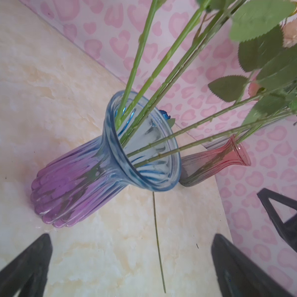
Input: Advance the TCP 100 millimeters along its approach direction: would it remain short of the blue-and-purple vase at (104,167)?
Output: Nope
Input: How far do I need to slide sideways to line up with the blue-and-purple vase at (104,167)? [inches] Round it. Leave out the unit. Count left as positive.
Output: 1
